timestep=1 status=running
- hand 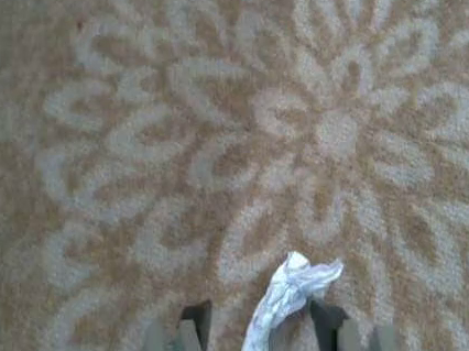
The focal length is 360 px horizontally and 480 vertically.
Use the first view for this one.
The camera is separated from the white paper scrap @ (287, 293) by 22 centimetres.
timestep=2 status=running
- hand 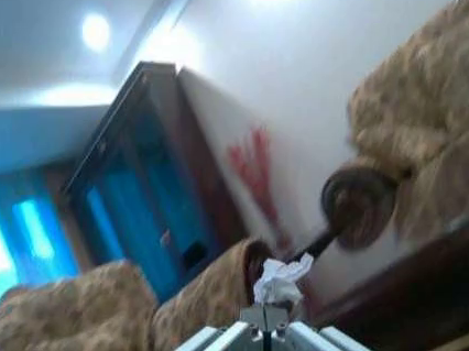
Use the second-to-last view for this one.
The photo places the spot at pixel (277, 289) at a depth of 21 centimetres.
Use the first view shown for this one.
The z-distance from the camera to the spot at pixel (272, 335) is 21 centimetres.
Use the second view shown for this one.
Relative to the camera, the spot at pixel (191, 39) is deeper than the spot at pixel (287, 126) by 44 centimetres.
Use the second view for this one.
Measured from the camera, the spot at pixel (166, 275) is 317 centimetres away.
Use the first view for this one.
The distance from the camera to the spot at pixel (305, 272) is 22 centimetres.
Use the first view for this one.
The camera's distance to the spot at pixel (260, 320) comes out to 21 centimetres.
